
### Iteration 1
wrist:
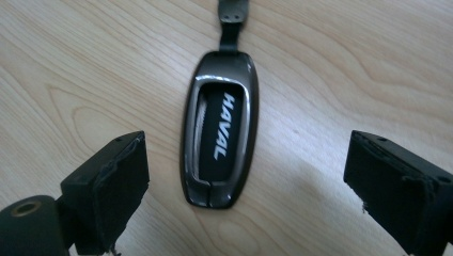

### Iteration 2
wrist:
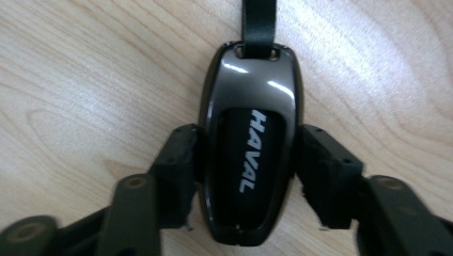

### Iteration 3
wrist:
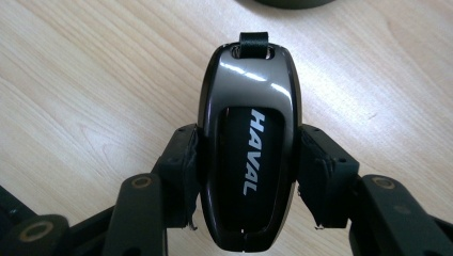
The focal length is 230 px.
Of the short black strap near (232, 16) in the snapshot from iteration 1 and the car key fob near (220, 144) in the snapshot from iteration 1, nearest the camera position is the car key fob.
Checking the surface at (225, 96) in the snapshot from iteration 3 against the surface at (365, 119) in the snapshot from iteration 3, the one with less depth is the surface at (225, 96) in the snapshot from iteration 3.

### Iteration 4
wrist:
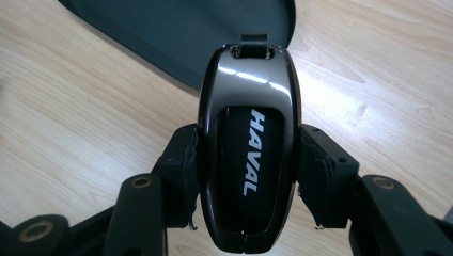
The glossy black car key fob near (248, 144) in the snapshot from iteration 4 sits 88 mm from the camera.
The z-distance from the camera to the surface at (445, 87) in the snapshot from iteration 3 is 186 mm.
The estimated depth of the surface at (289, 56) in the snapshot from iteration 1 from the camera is 149 mm.
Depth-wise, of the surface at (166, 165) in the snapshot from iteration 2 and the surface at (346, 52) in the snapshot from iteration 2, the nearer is the surface at (166, 165) in the snapshot from iteration 2.
